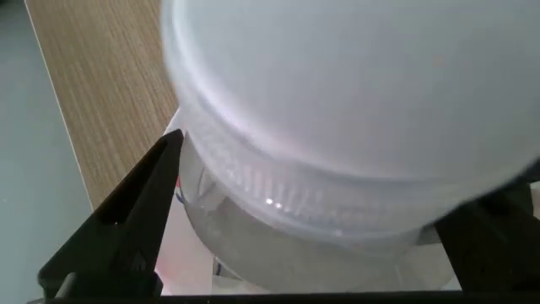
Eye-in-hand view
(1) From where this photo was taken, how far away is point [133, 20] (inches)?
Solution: 9.8 inches
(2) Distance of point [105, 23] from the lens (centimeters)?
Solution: 24.7 centimeters
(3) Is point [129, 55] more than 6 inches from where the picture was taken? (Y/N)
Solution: Y
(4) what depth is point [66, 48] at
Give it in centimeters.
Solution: 23.5 centimeters
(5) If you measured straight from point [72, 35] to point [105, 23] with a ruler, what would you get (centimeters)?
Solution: 2.9 centimeters
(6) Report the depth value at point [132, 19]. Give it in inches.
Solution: 9.8 inches
